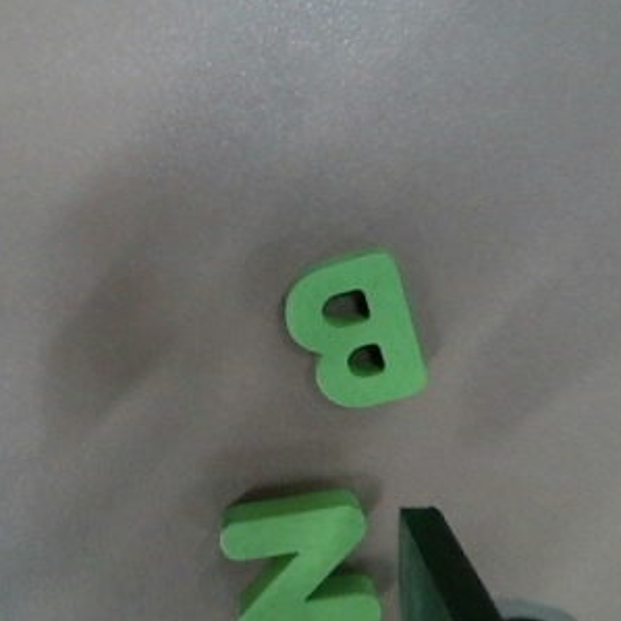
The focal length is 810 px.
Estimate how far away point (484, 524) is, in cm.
17.8
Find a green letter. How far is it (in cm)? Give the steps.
Location: (366, 345)
Edge pixels: (331, 260), (372, 404)
Size in the image = sqrt((372 - 331)^2 + (404 - 260)^2) = 150 px
True size ≈ 3.2 cm
Distance from the camera = focal length * true size / size in the image = 810 * 3.2 / 150 = 17.3 cm
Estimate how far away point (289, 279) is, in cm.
17.2
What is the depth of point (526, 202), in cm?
16.8
